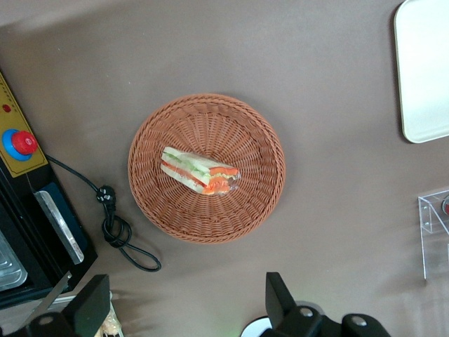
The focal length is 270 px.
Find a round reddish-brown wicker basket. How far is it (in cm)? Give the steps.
Position in the image: (217, 126)
Opposite edges: (152, 114), (260, 222)
Size in the image = √((260 − 152)² + (222 − 114)²) = 153 px
Physical size ≈ 28.8 cm
Depth = focal length × physical size / size in the image = 270 × 28.8 / 153 = 50.8 cm
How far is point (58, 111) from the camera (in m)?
0.526
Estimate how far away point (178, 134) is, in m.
0.528
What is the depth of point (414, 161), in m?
0.564
